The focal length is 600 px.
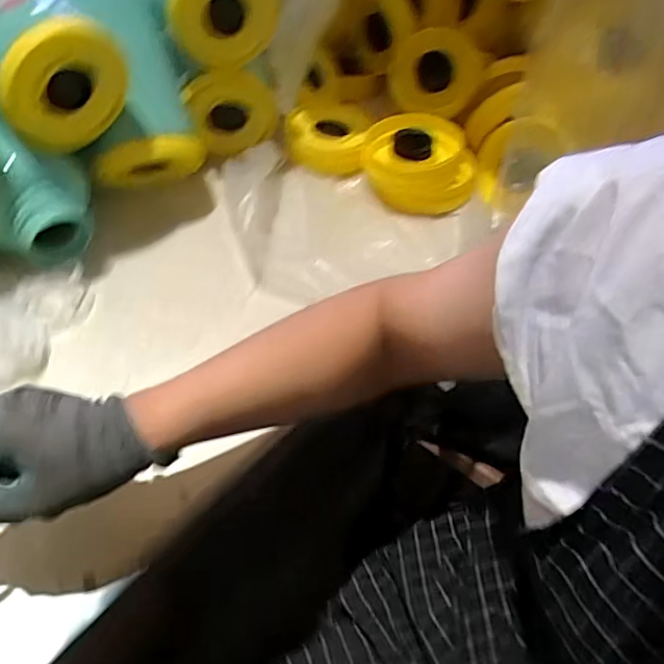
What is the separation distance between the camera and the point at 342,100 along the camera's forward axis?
3.761 ft

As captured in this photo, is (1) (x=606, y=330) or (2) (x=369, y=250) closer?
(1) (x=606, y=330)

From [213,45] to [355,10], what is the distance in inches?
15.22

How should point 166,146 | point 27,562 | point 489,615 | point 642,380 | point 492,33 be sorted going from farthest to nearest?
point 492,33, point 166,146, point 27,562, point 489,615, point 642,380

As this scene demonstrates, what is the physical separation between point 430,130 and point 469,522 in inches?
24.55

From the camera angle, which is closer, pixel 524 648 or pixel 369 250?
pixel 524 648

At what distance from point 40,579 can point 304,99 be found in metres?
0.846

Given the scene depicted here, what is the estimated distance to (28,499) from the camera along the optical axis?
384 millimetres

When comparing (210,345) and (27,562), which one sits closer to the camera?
(27,562)

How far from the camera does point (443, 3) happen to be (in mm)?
1195

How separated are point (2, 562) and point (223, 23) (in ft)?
2.522

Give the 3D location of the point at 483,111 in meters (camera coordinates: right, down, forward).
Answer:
(0.230, -0.334, 0.914)

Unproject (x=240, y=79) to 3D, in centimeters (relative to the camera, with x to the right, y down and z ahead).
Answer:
(-14.5, -40.3, 96.0)

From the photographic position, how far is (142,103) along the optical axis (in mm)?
1096

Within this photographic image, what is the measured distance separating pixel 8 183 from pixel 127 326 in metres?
0.195

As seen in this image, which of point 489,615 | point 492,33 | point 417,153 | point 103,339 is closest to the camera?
point 489,615

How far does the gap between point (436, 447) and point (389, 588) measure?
30.9 cm

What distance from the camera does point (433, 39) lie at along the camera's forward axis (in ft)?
3.579

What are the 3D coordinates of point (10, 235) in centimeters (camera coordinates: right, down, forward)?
(-35.6, -10.7, 66.7)

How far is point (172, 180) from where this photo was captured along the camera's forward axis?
85.9 cm

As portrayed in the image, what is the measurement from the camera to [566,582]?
29.2 cm

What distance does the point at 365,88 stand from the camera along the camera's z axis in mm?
1193

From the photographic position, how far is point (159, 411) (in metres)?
0.437
